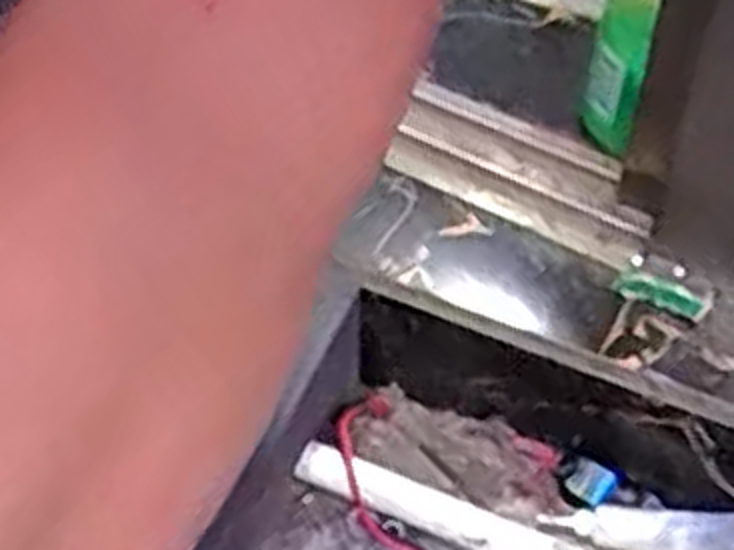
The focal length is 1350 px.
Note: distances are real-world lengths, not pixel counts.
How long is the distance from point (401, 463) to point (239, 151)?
1.613 feet

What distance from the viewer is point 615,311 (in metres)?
0.662

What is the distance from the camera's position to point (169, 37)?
0.192m

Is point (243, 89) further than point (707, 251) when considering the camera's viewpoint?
No

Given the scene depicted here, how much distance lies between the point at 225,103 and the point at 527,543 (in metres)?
0.472

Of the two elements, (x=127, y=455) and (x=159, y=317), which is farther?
(x=127, y=455)

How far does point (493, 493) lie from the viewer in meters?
0.672

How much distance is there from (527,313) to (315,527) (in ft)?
0.479

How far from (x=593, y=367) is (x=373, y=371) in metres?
0.118

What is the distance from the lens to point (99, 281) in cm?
21.8

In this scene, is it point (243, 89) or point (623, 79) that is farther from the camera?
point (623, 79)

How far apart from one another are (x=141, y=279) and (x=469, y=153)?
52.4 cm

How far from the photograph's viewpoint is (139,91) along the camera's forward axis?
7.75 inches

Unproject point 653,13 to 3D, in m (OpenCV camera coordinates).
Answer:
(0.139, -0.128, 0.675)

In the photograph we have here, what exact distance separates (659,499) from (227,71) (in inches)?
20.02

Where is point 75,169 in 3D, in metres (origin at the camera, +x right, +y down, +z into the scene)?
(-0.045, -0.016, 0.204)

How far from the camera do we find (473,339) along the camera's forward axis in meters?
0.677

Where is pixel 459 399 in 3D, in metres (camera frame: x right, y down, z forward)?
(0.046, 0.063, 0.694)

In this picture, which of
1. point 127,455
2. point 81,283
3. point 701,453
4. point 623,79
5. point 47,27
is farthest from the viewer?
point 623,79

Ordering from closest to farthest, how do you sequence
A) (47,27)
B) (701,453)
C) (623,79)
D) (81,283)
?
(47,27), (81,283), (701,453), (623,79)

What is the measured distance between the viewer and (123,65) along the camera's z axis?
0.193m

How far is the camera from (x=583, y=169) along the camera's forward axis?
0.728 metres

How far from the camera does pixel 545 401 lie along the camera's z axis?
67.1 centimetres
